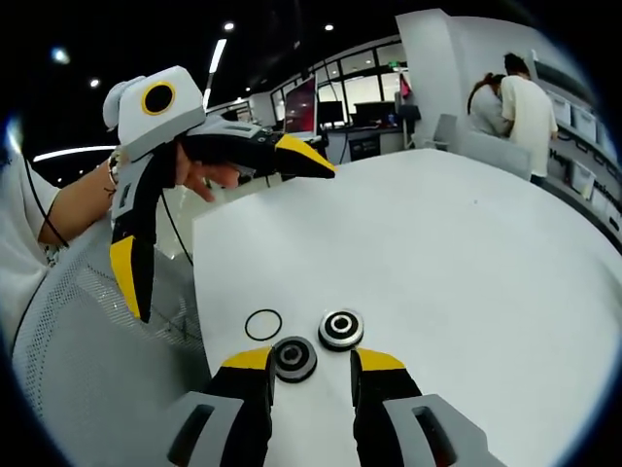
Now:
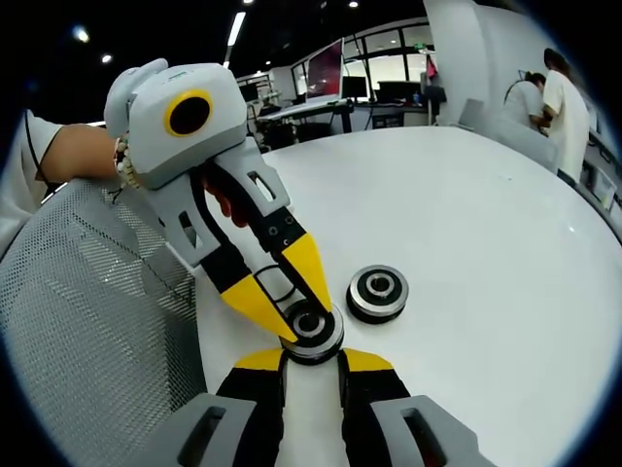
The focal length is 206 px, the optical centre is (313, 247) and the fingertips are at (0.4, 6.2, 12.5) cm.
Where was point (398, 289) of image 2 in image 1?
[355, 326]
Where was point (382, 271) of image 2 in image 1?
[343, 313]
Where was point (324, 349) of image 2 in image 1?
[302, 373]
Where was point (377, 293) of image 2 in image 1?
[339, 330]
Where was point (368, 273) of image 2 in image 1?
[332, 316]
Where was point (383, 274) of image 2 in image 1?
[343, 316]
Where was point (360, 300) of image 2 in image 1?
[326, 336]
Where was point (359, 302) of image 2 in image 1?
[326, 337]
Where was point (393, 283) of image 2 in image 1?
[351, 322]
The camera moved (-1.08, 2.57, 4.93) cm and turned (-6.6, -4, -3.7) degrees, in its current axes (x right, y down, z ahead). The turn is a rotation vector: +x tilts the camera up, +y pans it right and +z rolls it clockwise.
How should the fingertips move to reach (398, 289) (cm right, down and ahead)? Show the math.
Match in image 1: (355, 326)
Lens distortion: too large to triangulate
Depth by eye ~ 13.2 cm
Right of the camera ~ 5.9 cm
Down from the camera ~ 2.9 cm
From the fingertips = (right, down, depth) - fingertips = (5.9, 2.9, 13.2) - (0.4, 6.2, 12.5) = (5.5, -3.3, 0.7) cm
Would closing now pinch that exact spot? no
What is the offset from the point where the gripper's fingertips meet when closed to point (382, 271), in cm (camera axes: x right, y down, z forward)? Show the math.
Match in image 1: (343, 313)
Lens distortion: small
Without the rotation = (343, 313) rotated by (6.6, 4, 3.7) degrees = (353, 290)
Parallax in x = 353 - 382 = -29 px
Pixels from centre = 353 - 313 = 40 px
Depth = (focal length * move right - pixels from centre * move ahead) / parallax = (206 * (-1.08) - 40 * 4.93) / (-29) = (-222.48 - 197.2) / (-29) = -419.68 / (-29) = 14.5 cm
Right of the camera ~ 5.0 cm
Down from the camera ~ 1.8 cm
From the fingertips = (right, down, depth) - fingertips = (5.0, 1.8, 14.5) - (0.4, 6.2, 12.5) = (4.6, -4.4, 2.0) cm
Would closing now pinch that exact spot? no
